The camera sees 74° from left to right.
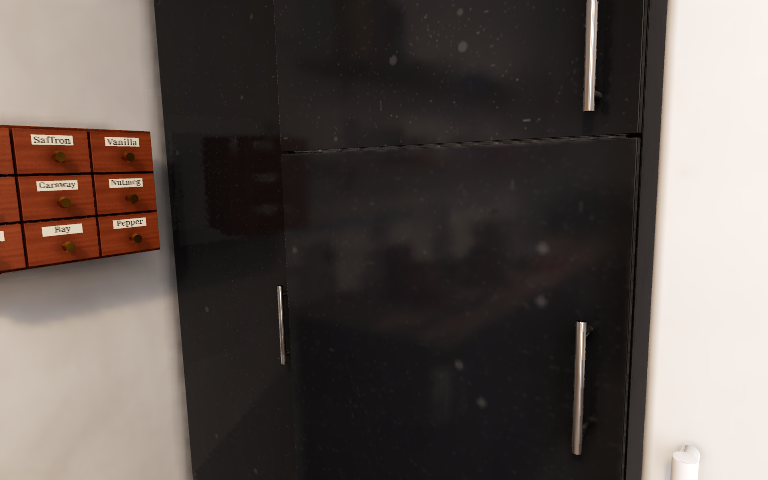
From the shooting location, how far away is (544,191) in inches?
25.49

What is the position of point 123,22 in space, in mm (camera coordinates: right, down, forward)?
(-624, -521, 1214)

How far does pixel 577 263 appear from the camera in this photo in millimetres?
634

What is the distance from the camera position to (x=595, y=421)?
2.119ft

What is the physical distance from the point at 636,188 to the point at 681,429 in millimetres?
264

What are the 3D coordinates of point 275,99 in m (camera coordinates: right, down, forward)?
(-0.222, -0.287, 1.034)

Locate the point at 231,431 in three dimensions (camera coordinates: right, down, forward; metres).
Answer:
(-0.386, 0.485, 1.282)

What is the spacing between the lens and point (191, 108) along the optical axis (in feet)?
3.969

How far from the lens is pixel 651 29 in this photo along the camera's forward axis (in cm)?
58.8

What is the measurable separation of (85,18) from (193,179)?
0.421 m

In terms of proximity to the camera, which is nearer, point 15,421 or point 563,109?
point 563,109

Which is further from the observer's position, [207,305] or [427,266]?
[207,305]

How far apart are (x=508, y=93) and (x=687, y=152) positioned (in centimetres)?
24.1

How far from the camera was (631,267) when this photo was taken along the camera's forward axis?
0.598 metres

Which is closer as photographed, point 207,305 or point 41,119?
point 41,119

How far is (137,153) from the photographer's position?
3.546ft

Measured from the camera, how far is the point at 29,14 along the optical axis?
3.480 feet

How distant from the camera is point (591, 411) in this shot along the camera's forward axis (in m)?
0.647

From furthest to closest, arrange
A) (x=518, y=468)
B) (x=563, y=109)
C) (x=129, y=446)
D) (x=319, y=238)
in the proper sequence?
(x=129, y=446) > (x=319, y=238) > (x=518, y=468) > (x=563, y=109)

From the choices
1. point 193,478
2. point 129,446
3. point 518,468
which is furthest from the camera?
point 193,478

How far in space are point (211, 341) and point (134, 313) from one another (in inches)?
8.17

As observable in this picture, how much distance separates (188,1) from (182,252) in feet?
1.980

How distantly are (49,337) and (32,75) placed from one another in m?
0.569
